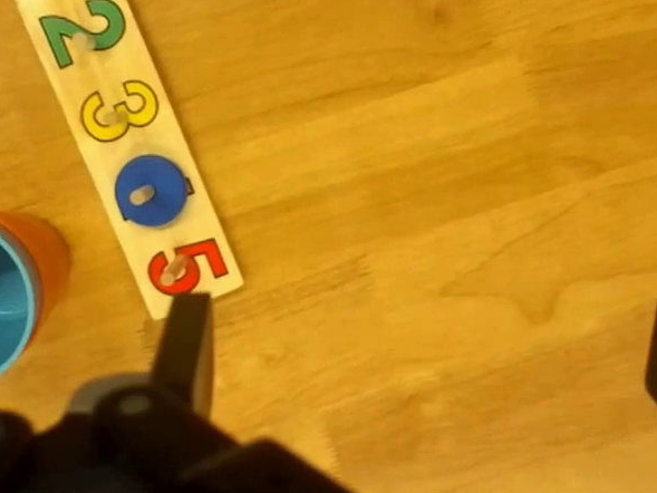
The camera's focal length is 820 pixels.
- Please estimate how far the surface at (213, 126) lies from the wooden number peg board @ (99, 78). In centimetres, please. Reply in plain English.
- In the real scene, the surface at (213, 126) and the wooden number peg board @ (99, 78) are separated by 6.5 cm, point to point.
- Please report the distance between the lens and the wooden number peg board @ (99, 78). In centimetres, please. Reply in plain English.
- The wooden number peg board @ (99, 78) sits 43.0 cm from the camera.
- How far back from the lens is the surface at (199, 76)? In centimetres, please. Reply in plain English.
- Relative to the camera, the surface at (199, 76) sits at a depth of 43.8 cm.
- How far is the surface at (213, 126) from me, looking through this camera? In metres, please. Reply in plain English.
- The surface at (213, 126) sits 0.442 m from the camera.
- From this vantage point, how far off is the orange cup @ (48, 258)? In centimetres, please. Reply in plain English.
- The estimated depth of the orange cup @ (48, 258) from the camera is 40.2 cm.
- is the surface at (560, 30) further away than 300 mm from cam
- yes
